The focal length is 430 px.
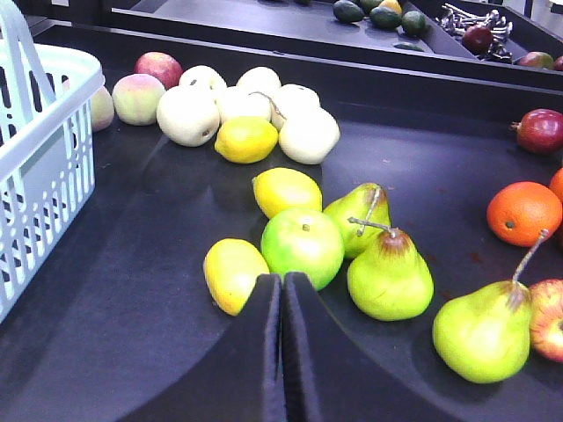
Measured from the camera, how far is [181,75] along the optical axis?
731mm

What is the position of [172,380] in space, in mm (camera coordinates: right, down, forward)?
(-83, 142, 340)

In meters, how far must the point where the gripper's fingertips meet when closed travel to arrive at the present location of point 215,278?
0.269

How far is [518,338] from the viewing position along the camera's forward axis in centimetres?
34.4

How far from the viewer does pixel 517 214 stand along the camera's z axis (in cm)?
50.6

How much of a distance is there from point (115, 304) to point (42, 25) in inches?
23.96

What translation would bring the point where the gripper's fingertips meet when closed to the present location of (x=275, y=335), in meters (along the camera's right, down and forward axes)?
(-0.001, -0.003, -0.034)

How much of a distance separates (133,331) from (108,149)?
31.0 centimetres

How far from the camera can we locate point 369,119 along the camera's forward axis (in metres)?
0.795

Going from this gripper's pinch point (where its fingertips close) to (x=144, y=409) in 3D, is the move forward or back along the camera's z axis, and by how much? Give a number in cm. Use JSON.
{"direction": "back", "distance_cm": 6.1}

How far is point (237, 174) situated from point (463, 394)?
0.365 metres

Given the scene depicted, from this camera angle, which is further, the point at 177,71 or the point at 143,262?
the point at 177,71

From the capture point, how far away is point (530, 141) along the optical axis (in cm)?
73.4

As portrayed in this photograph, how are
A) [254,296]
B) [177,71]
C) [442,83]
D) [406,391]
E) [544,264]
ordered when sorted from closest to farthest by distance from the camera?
[406,391], [254,296], [544,264], [177,71], [442,83]

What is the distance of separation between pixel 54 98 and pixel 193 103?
0.244 m

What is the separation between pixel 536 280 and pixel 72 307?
19.01 inches

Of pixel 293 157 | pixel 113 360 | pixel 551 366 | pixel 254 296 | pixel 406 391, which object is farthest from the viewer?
pixel 293 157

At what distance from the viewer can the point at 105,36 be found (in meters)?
0.789

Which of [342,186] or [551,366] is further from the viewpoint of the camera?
[342,186]

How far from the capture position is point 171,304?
398 millimetres

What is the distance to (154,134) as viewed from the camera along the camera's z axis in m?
0.647

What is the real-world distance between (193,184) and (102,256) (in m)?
0.158

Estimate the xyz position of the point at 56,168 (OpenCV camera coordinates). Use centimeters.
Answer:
(-20.1, -2.7, 39.5)

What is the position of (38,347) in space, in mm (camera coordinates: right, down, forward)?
(-190, 119, 347)

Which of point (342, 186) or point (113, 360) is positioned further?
point (342, 186)

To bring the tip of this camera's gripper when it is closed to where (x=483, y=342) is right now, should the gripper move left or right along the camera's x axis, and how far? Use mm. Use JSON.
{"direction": "right", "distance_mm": 160}

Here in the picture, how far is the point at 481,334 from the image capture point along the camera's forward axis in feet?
1.138
